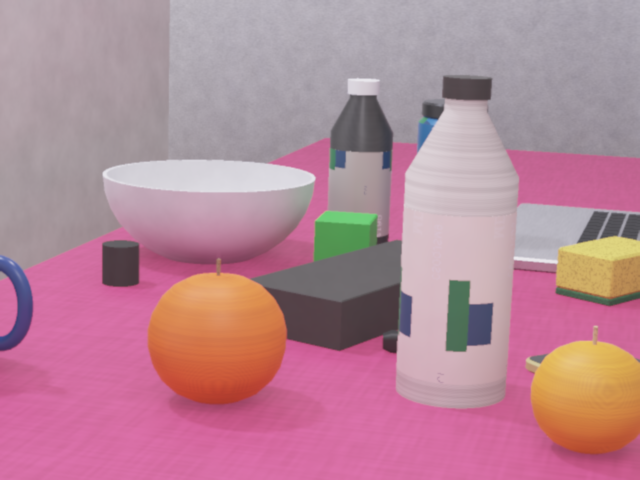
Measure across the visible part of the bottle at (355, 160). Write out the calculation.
Real size ≈ 5.9 cm
Edge pixels: (329, 160), (391, 162)
Apparent size = √((391 - 329)² + (162 - 160)²) = 62 px
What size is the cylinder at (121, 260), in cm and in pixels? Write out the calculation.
Real size ≈ 3.8 cm
Edge pixels: (121, 240), (121, 286)
Apparent size = 286 - 240 = 46 px
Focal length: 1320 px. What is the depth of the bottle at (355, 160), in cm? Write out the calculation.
Depth = focal length × real size / apparent size = 1320 × 5.9 / 62 = 125.6 cm
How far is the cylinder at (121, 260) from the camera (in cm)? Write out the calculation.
Depth = focal length × real size / apparent size = 1320 × 3.8 / 46 = 109.0 cm
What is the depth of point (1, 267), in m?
0.82
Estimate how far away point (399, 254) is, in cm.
107.8
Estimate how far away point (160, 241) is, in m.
1.16
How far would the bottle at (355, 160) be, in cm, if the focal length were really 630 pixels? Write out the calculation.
Depth = focal length × real size / apparent size = 630 × 5.9 / 62 = 60.0 cm
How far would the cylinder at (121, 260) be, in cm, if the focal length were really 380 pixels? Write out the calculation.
Depth = focal length × real size / apparent size = 380 × 3.8 / 46 = 31.4 cm
